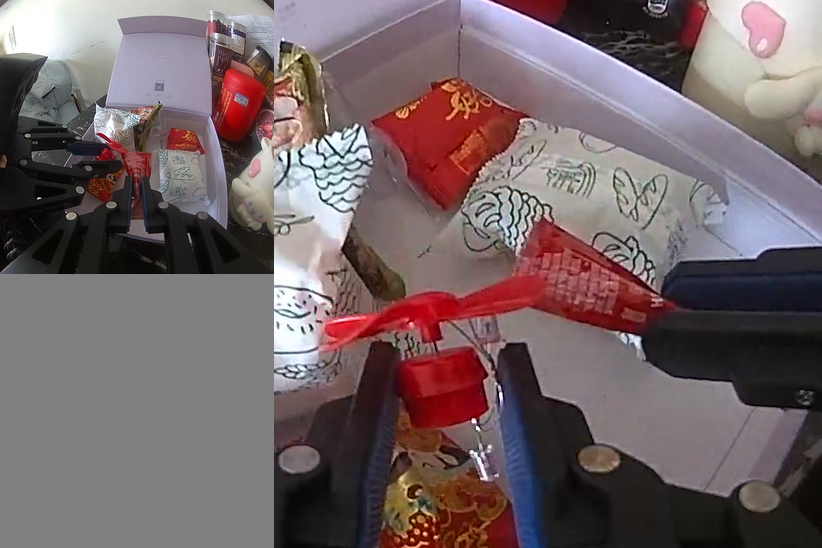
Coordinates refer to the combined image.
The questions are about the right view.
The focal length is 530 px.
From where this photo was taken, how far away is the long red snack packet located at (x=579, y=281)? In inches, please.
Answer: It's about 4.7 inches away.
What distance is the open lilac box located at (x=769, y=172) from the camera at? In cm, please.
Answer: Close to 20.3 centimetres.
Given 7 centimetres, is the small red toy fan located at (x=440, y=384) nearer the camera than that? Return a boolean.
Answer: False
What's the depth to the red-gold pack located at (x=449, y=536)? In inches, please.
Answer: Roughly 5.2 inches from the viewpoint.
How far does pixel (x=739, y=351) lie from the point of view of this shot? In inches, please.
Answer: Approximately 4.1 inches.
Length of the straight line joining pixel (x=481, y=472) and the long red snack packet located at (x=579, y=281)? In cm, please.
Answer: 7.4 centimetres or so.
